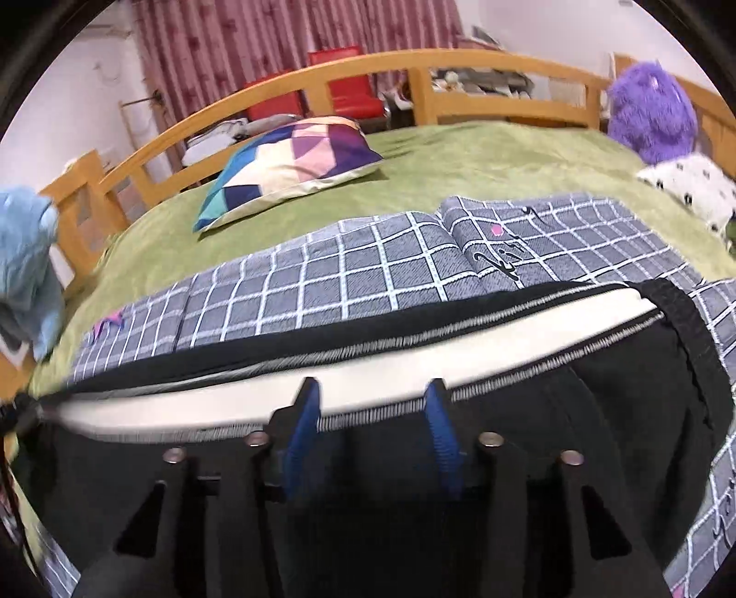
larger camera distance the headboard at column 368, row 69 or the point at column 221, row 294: headboard at column 368, row 69
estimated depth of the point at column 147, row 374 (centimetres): 21.7
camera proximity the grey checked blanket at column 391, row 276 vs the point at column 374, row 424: point at column 374, row 424
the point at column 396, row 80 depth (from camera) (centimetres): 147.3
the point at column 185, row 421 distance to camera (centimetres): 17.9
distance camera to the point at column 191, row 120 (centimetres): 54.0
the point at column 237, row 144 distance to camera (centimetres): 64.2
